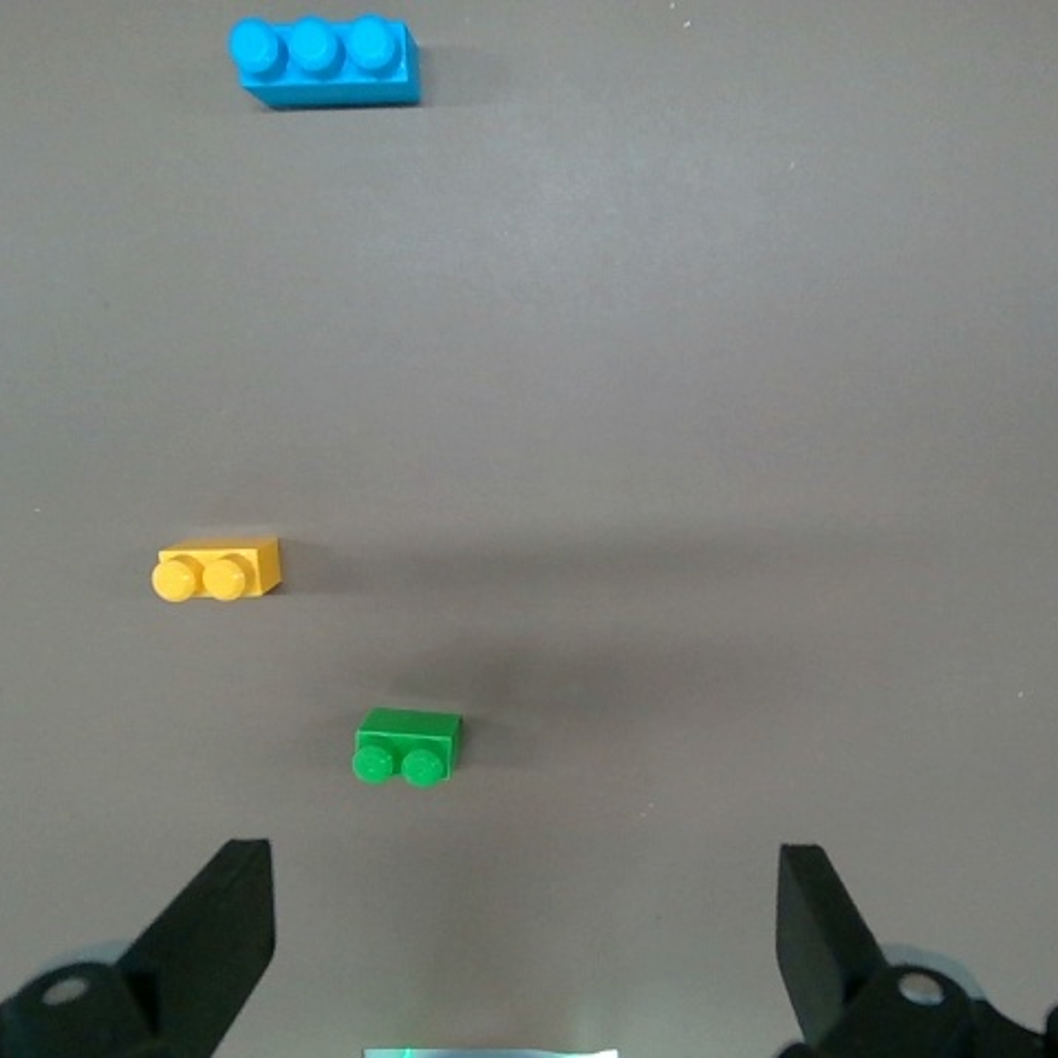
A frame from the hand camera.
The blue brick at <309, 60> has a depth from the camera of 46 cm.
In reality, the green two-stud plastic brick at <408, 743> is 7 cm wide.
